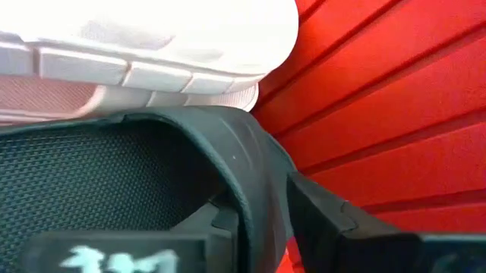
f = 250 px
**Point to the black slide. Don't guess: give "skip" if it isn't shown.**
(x=114, y=182)

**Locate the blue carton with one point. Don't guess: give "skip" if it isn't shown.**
skip

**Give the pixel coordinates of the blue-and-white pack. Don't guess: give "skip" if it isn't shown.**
skip

